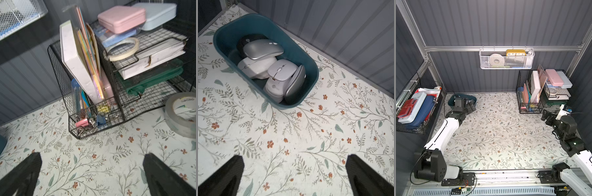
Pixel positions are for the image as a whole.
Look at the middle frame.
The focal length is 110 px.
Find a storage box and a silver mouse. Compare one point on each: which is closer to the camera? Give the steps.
Storage box: pixel (309, 66), depth ≈ 31.8 cm
Silver mouse: pixel (263, 49), depth ≈ 28.1 cm
Compare the depths: 28.1 < 31.8
Closer to the camera: silver mouse
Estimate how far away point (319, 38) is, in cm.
40.7
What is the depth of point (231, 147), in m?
0.241
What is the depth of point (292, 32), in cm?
42.4
